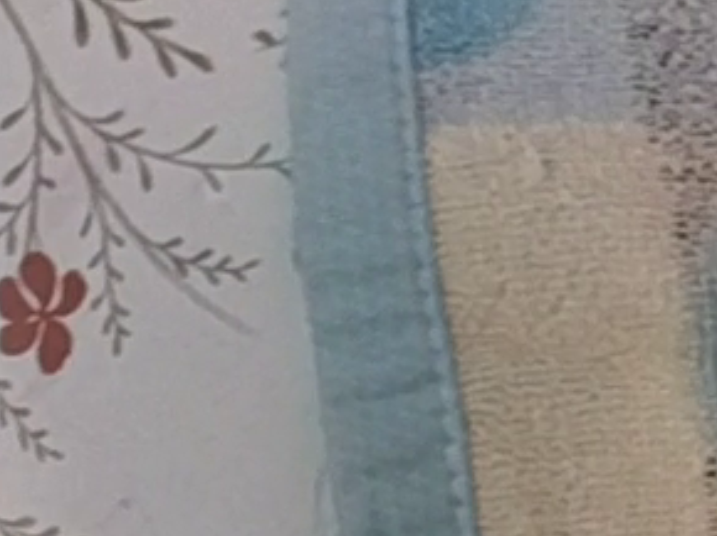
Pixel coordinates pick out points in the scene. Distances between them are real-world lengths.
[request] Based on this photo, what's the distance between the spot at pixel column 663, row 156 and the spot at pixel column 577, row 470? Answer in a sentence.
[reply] The spot at pixel column 663, row 156 and the spot at pixel column 577, row 470 are 4.0 cm apart.
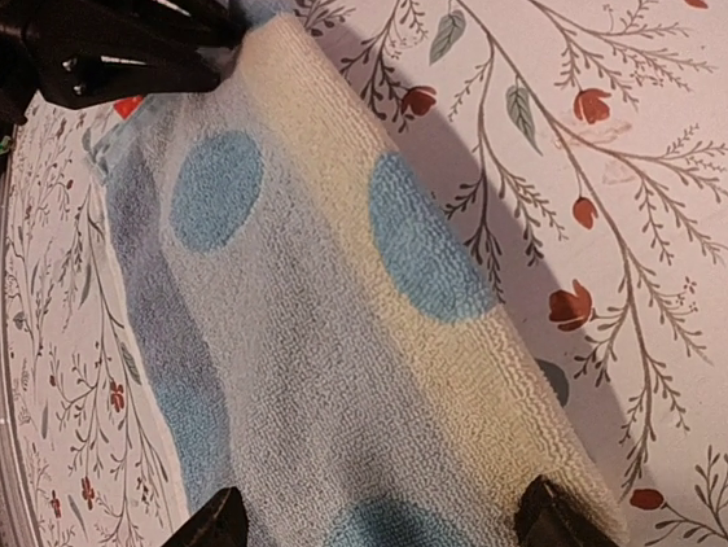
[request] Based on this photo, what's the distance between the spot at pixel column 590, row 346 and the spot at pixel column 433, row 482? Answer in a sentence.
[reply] The spot at pixel column 590, row 346 and the spot at pixel column 433, row 482 are 5.0 cm apart.
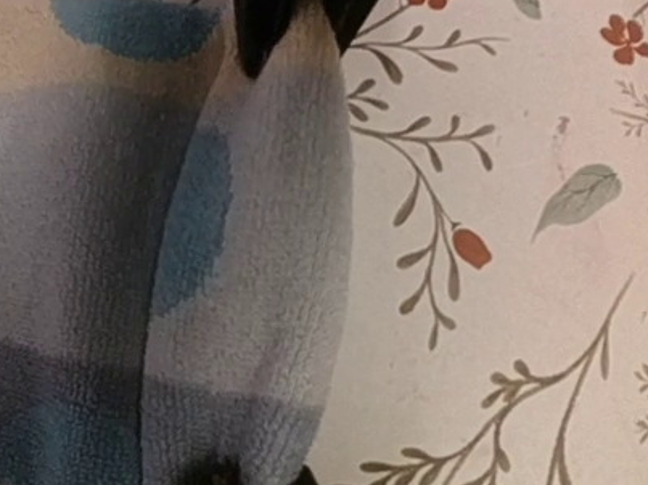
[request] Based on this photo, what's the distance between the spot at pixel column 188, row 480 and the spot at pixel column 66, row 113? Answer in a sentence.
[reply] The spot at pixel column 188, row 480 and the spot at pixel column 66, row 113 are 9.2 cm apart.
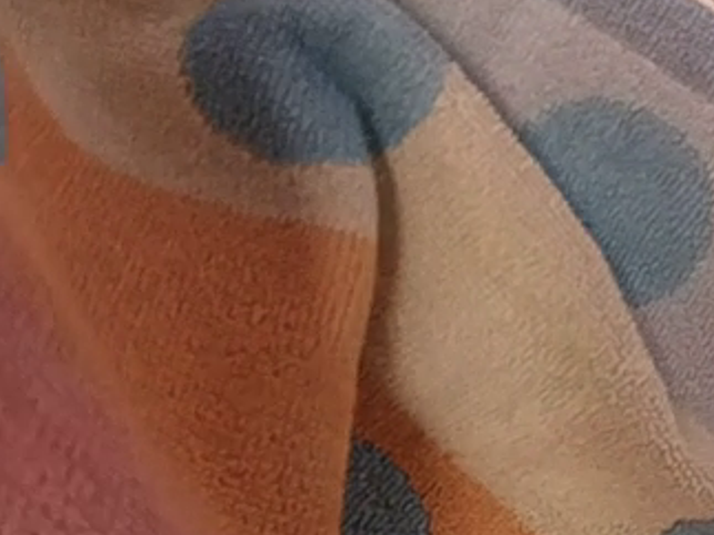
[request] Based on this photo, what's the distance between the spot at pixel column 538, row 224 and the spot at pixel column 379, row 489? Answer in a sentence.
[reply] The spot at pixel column 538, row 224 and the spot at pixel column 379, row 489 are 5.4 cm apart.
